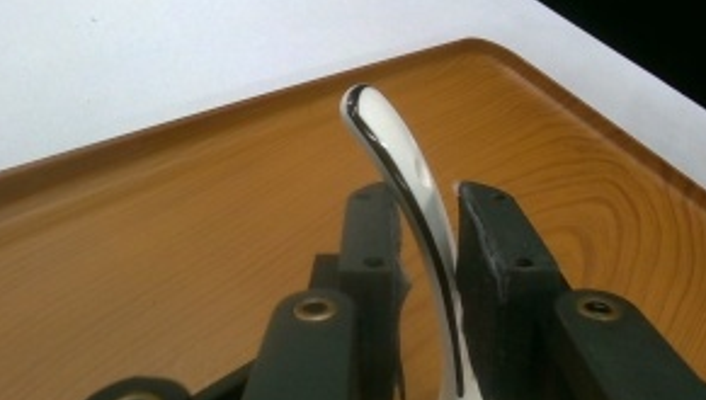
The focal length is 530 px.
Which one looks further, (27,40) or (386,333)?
(27,40)

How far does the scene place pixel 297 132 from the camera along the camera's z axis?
0.793ft

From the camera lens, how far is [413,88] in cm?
31.0

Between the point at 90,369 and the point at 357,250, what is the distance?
0.101 m

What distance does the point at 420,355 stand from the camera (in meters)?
0.180

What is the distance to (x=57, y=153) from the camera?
19.1 centimetres

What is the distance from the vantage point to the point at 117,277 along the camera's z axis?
16.3cm

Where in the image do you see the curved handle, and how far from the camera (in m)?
(396, 146), 0.087 m

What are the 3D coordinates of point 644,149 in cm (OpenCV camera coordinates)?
(19.6, -3.4, 34.4)

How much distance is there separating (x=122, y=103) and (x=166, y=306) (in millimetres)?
101

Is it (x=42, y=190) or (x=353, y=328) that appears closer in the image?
(x=353, y=328)

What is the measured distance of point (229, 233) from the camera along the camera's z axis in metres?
0.189

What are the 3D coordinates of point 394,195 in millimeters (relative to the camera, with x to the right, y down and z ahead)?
(7, -1, 90)

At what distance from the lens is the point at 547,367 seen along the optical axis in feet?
0.233

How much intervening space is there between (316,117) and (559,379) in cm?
20.3

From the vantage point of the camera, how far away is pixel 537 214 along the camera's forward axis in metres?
0.266

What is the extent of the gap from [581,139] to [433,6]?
0.559 feet
